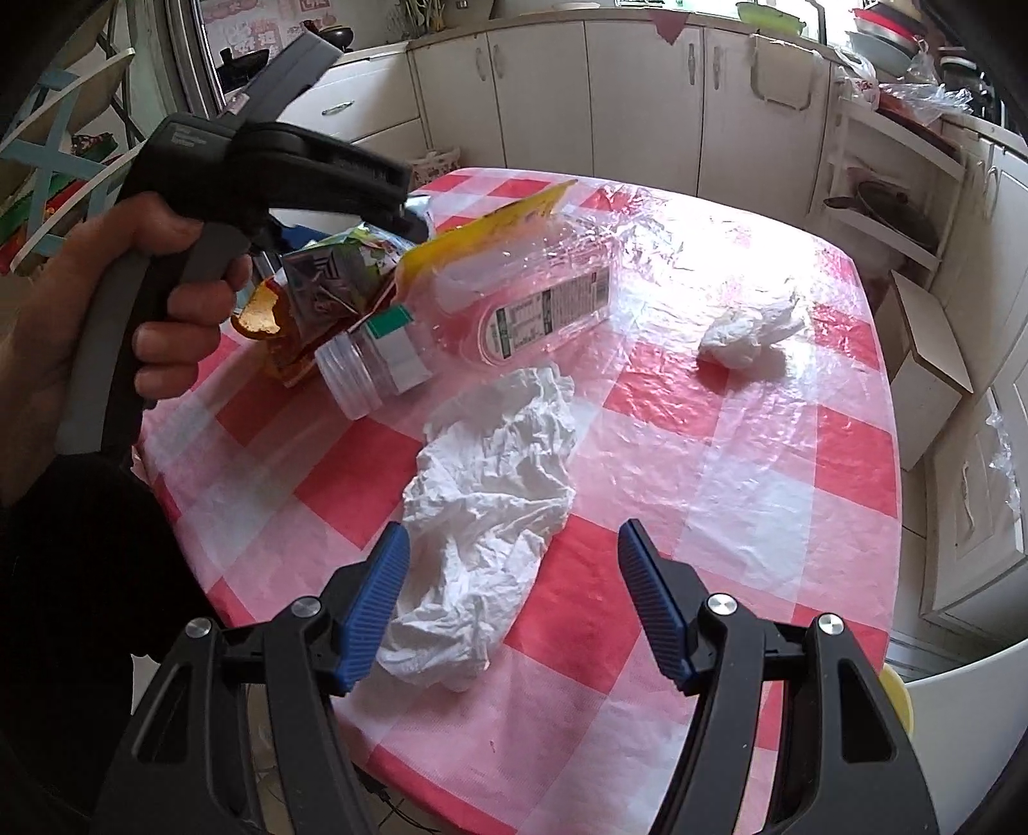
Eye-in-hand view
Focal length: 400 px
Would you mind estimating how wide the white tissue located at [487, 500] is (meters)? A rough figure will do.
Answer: 0.05 m.
